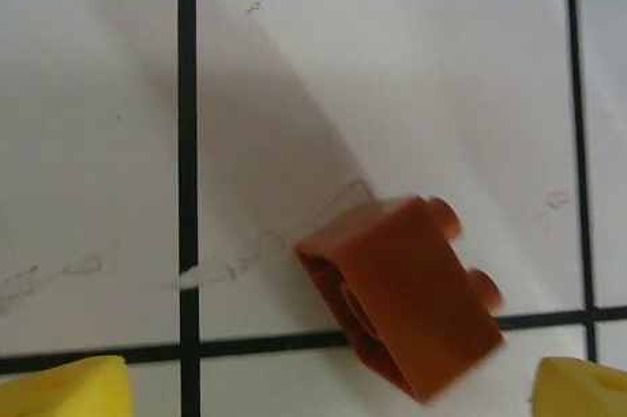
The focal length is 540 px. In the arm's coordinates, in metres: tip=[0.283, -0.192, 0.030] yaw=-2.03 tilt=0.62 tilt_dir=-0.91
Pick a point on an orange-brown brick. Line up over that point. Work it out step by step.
Orange-brown brick: at (404, 296)
Spot straight below the gripper: (295, 354)
Offset right in the image ≈ 0.011 m
Offset up in the image ≈ 0.016 m
Image right, in the arm's axes = (cos(yaw), sin(yaw)) = (cos(-2.03), sin(-2.03)) = (-0.443, -0.896)
Image up, in the arm's axes = (-sin(yaw), cos(yaw)) = (0.896, -0.443)
Move = offset right × image right + offset up × image up = 0.011 × (-0.443, -0.896) + 0.016 × (0.896, -0.443) = (0.009, -0.017) m
Target = tip + move = (0.283, -0.192) + (0.009, -0.017) = (0.292, -0.209) m
Distance to move = √(0.009² + (-0.017)²) = 0.019 m
Already lined up (within 0.02 m)? 0.019 < 0.02, so yes
